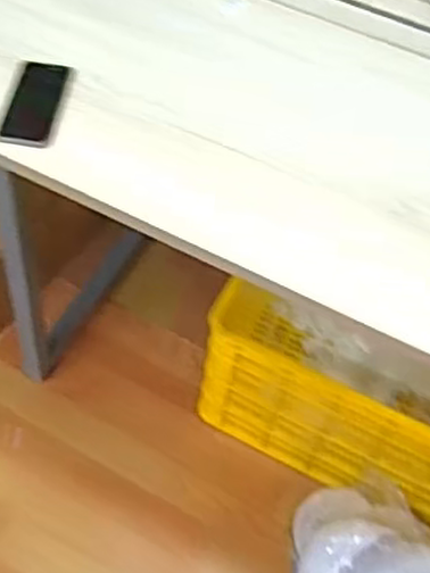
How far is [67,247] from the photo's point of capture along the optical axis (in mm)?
1728

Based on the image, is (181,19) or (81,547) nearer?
(181,19)

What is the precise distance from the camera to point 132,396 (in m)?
1.773

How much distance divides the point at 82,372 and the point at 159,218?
0.883m

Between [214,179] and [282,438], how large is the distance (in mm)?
777

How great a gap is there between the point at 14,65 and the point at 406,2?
0.674 m

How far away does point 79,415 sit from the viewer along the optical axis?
1728 mm

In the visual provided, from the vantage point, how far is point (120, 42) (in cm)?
127.0

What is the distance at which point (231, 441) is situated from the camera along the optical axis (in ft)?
5.616

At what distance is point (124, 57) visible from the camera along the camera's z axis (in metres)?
1.247

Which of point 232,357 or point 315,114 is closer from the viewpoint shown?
point 315,114

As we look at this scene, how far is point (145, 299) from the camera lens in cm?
186.9

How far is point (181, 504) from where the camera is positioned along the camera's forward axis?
1.642 meters

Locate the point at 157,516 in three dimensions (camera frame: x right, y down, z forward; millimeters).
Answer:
(-114, 449, 1626)

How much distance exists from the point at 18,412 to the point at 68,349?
0.596 ft

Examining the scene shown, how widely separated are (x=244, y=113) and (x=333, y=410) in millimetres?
565

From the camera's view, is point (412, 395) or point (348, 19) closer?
point (348, 19)

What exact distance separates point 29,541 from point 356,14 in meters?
1.113

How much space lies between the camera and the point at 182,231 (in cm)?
96.5

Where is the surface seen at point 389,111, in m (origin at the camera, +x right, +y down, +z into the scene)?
(0.267, -0.268, 1.256)

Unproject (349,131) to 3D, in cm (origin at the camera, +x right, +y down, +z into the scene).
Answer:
(20.3, -23.5, 123.6)

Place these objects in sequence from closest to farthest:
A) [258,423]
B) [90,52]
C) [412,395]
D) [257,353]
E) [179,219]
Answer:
[179,219] → [90,52] → [257,353] → [258,423] → [412,395]

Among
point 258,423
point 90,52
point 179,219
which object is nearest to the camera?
point 179,219
